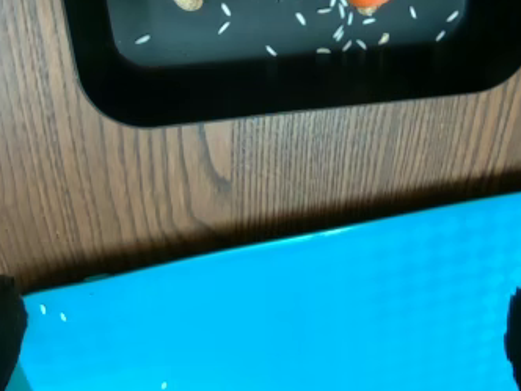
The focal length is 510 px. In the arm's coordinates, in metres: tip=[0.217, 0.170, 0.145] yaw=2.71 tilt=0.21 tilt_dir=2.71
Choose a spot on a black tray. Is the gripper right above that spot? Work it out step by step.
Black tray: pixel (200, 76)
Going straight down, the gripper lands at: (194, 53)
Gap right in the image ≈ 0.001 m
Gap up in the image ≈ -0.009 m
Image right, in the arm's axes = (cos(yaw), sin(yaw)) = (cos(2.71), sin(2.71)) = (-0.908, 0.418)
Image up, in the arm's axes = (-sin(yaw), cos(yaw)) = (-0.418, -0.908)
Move = gap right × image right + gap up × image up = 0.001 × (-0.908, 0.418) + (-0.009) × (-0.418, -0.908) = (0.003, 0.009) m
New position = tip + move = (0.217, 0.170) + (0.003, 0.009) = (0.220, 0.179) m
Distance to move = √(0.003² + 0.009²) = 0.009 m
Lined up (within 0.02 m)? 0.009 < 0.02, so yes
